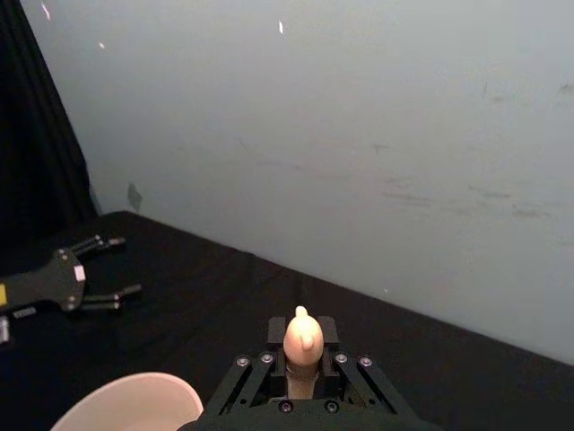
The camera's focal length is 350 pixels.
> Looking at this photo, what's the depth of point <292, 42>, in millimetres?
432 millimetres
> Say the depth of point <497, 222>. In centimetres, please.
37.3 centimetres
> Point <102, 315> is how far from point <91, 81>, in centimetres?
58.6 centimetres
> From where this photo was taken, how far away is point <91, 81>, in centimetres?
74.6 centimetres
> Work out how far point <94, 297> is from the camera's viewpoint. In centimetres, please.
36.8 centimetres
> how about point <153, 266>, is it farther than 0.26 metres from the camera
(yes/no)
yes
